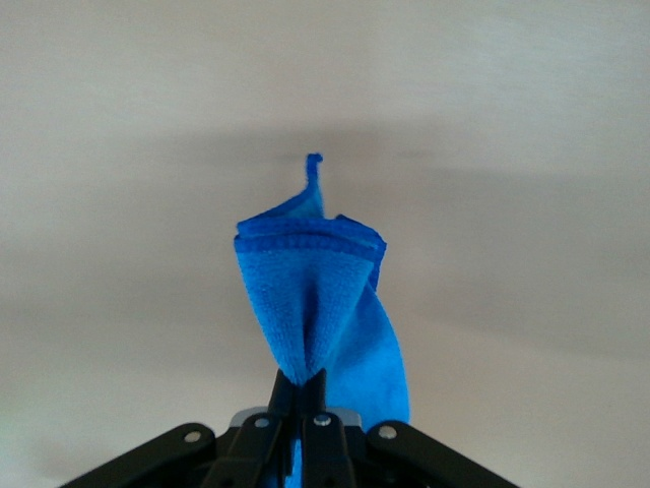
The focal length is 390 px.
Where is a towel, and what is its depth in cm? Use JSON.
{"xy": [308, 264], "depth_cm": 14.8}
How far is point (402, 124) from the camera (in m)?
0.335
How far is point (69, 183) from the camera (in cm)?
43.8
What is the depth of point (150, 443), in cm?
10.7
